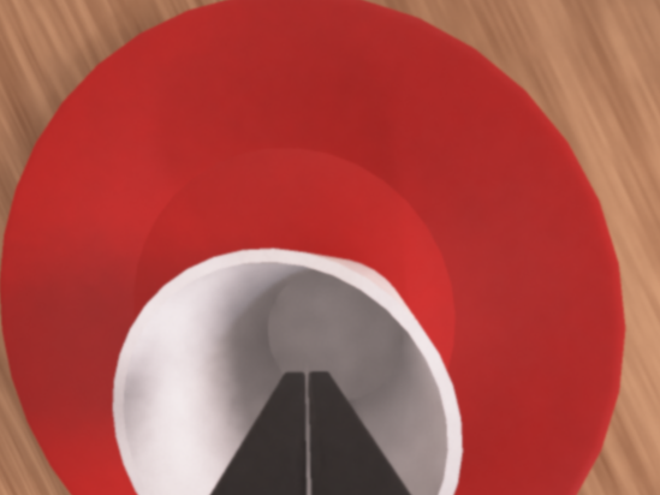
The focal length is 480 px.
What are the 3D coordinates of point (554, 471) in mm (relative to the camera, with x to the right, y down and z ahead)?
(79, 78, 171)

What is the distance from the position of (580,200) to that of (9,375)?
0.268 metres

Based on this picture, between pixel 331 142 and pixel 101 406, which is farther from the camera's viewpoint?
pixel 101 406

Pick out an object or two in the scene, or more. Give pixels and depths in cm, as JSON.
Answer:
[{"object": "plate", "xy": [331, 177], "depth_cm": 19.3}, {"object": "cup", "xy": [239, 356], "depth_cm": 17.9}]

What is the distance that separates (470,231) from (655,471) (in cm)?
11.5

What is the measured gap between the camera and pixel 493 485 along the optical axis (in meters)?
0.181

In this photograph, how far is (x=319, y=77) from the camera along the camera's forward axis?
0.180m

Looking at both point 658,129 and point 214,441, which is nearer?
point 214,441

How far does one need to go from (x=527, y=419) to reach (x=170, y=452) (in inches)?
4.90

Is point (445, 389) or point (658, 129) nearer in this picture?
point (445, 389)

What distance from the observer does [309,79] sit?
0.181 m

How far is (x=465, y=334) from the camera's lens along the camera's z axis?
188 mm

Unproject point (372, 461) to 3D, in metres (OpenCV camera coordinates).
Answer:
(0.006, 0.031, 0.069)

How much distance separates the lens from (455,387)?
0.626ft

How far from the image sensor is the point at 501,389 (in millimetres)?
182

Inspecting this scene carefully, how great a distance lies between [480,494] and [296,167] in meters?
0.144

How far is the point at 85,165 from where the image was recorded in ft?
0.651

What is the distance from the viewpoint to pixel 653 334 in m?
0.181
